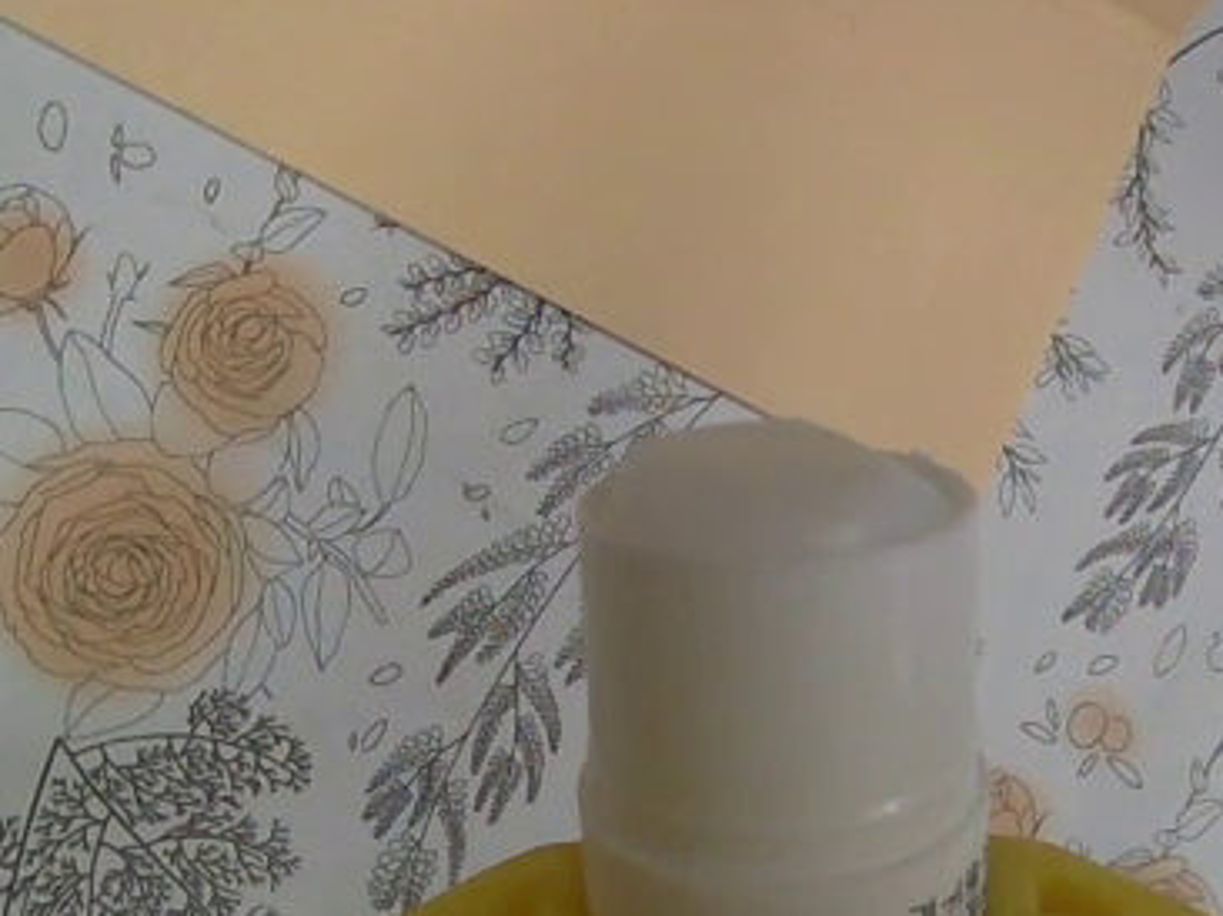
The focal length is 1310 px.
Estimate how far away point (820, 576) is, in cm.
6.7
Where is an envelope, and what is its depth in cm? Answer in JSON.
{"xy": [803, 138], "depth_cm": 24.8}
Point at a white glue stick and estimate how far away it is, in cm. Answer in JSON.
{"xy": [783, 793], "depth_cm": 6.9}
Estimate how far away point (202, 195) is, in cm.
22.4
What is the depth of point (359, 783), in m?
0.220
